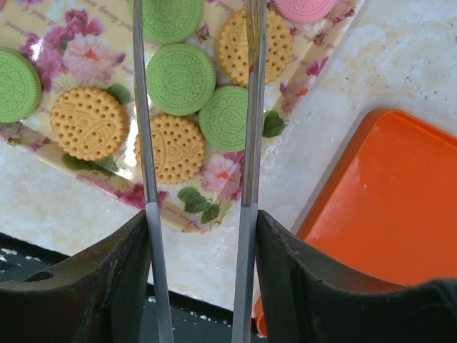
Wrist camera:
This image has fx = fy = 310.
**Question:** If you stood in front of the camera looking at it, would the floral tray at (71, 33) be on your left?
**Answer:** no

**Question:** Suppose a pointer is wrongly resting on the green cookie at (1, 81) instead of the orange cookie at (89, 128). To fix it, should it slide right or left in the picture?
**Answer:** right

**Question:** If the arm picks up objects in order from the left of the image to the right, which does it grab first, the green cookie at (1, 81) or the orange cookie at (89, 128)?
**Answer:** the green cookie

